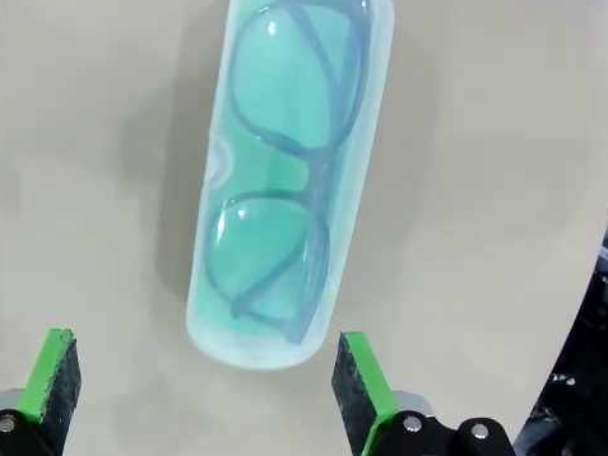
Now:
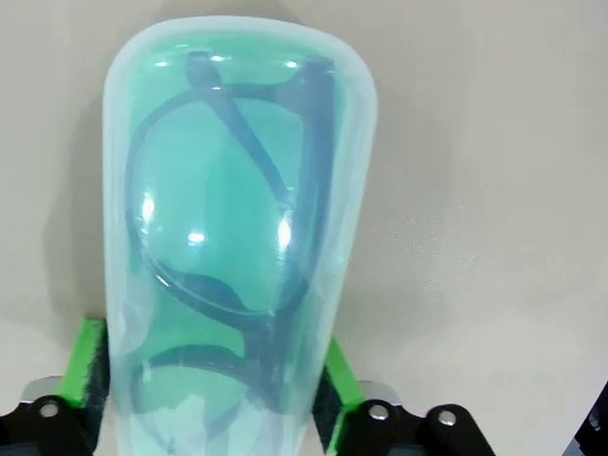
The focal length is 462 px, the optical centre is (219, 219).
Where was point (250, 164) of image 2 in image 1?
[313, 51]
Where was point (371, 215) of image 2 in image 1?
[385, 117]
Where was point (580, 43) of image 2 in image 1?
[534, 17]
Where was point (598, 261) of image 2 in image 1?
[560, 192]
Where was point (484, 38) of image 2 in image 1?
[464, 4]
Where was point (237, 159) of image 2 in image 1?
[305, 47]
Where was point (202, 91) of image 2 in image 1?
[286, 2]
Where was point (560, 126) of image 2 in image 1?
[520, 73]
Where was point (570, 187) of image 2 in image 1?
[531, 122]
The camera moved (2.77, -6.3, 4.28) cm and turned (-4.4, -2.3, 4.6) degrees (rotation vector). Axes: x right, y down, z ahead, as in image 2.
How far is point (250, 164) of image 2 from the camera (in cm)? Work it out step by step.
In image 1: (313, 51)
Lens distortion: too large to triangulate
Depth ~ 11.0 cm
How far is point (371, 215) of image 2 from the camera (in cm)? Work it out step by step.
In image 1: (385, 117)
Lens distortion: too large to triangulate
Depth ~ 13.8 cm
